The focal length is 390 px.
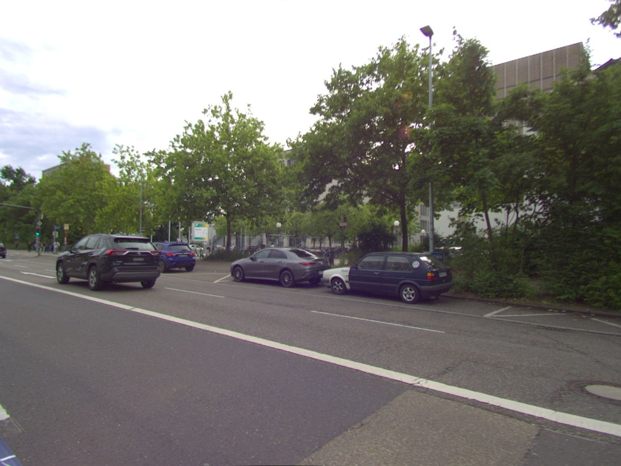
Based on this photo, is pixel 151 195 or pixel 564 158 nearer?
pixel 564 158

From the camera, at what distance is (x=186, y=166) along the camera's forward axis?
28100 millimetres

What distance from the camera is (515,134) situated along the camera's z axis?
40.2 feet

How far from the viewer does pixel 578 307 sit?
1008cm

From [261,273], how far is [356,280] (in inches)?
175

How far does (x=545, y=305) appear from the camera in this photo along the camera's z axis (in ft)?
34.3

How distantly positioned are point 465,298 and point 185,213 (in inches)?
922

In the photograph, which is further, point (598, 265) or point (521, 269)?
point (521, 269)

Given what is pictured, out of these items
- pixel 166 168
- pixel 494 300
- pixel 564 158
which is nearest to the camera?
pixel 564 158

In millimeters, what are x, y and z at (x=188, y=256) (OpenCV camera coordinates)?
(-6589, 1223, 20336)

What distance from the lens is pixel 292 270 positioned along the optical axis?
14.0m

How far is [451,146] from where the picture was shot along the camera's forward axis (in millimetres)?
11405

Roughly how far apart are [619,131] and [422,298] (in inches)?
226

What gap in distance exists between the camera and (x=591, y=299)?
32.9 feet

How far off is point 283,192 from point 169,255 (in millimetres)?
18466

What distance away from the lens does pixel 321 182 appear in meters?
20.7

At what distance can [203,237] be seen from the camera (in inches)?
2690

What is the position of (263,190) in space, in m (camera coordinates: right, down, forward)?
(-3.51, -3.07, 28.64)

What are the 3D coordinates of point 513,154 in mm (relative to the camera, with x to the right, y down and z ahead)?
(5669, -2150, 11308)

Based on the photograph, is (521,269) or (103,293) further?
(521,269)

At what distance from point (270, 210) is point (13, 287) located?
17.0 meters

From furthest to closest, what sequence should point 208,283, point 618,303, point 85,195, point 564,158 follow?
point 85,195 > point 208,283 > point 564,158 > point 618,303

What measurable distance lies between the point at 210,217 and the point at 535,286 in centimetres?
2546
